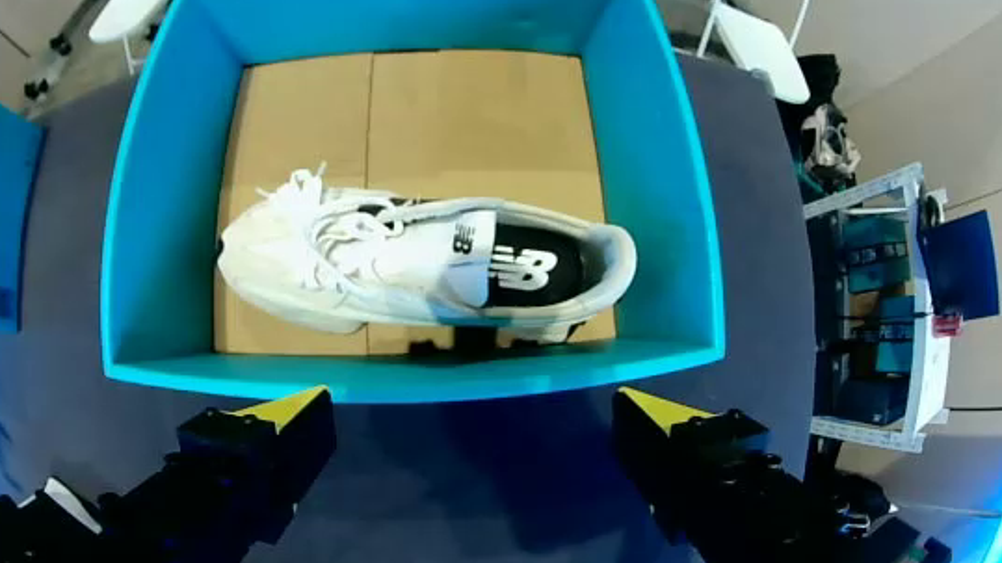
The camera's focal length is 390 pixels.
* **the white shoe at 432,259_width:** 7 cm.
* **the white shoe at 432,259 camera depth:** 21 cm.
